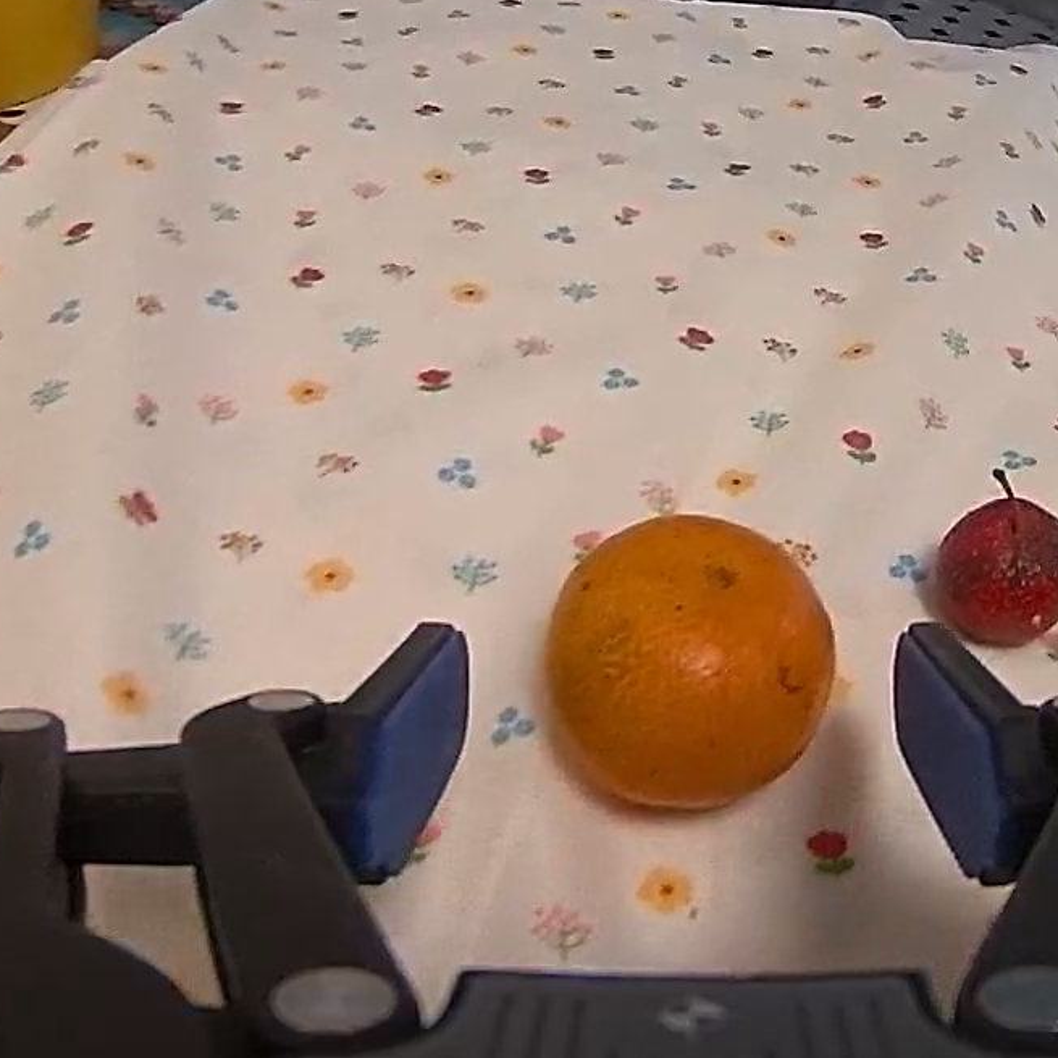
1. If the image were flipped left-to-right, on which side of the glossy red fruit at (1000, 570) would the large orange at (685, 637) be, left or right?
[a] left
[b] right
b
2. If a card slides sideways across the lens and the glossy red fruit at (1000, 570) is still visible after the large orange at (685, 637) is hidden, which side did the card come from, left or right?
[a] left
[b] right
a
